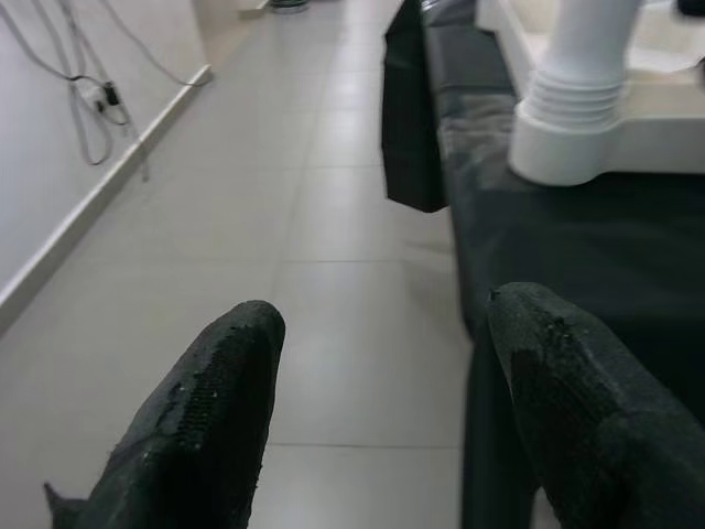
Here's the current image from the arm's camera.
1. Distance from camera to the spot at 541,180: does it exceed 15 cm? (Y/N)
Y
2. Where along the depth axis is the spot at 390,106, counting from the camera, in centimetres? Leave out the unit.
94.3
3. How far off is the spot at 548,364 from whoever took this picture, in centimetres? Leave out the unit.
7.1
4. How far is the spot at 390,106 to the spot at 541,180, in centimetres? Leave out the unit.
69.1
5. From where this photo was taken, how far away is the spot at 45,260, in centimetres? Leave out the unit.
117.9
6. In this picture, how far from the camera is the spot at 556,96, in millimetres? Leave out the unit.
277
